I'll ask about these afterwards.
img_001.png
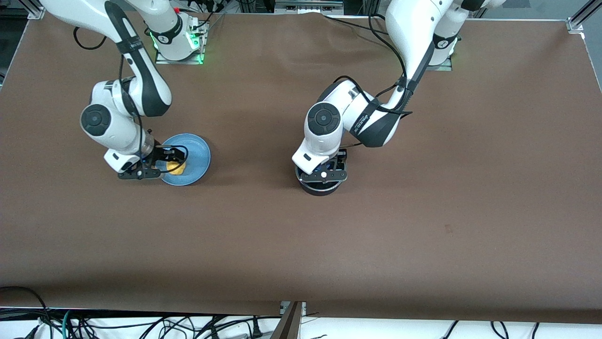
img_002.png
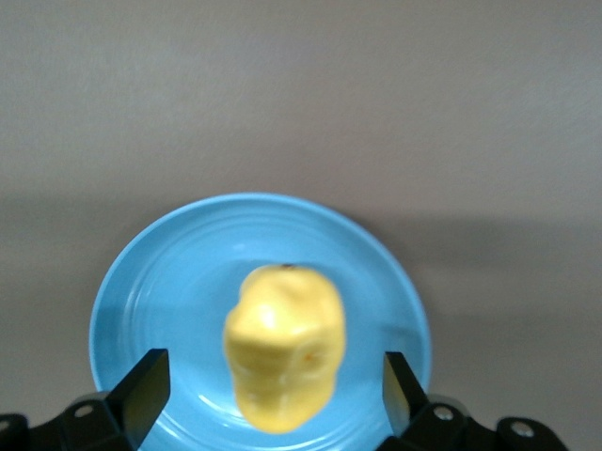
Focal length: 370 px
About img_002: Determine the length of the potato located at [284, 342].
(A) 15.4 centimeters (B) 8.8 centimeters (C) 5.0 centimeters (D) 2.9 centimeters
(B) 8.8 centimeters

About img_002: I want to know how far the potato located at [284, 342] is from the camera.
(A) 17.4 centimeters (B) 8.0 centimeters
(A) 17.4 centimeters

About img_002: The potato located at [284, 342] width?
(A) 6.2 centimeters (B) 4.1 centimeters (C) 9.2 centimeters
(A) 6.2 centimeters

